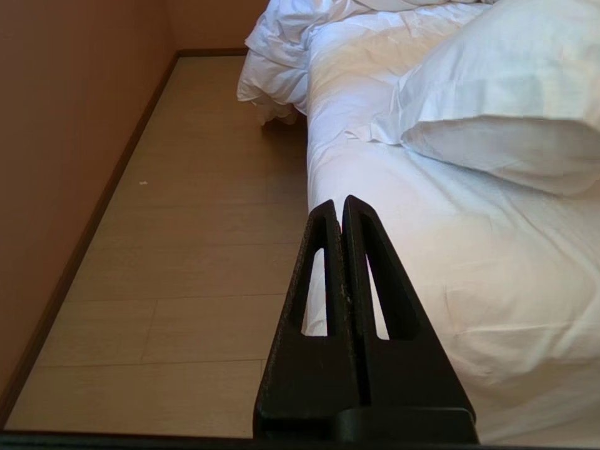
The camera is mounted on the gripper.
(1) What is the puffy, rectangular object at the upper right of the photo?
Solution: It is a pillow.
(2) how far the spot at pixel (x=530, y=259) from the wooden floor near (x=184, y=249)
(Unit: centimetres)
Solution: About 104 cm, straight-line.
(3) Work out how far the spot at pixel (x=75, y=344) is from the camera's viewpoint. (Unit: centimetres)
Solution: That's 106 cm.
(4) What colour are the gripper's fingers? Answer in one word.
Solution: Black
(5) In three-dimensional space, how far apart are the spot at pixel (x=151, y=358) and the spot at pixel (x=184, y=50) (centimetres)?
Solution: Around 200 cm, point to point.
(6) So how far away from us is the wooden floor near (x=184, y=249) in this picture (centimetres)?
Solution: I'd estimate 129 cm.
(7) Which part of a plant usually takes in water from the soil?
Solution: The roots
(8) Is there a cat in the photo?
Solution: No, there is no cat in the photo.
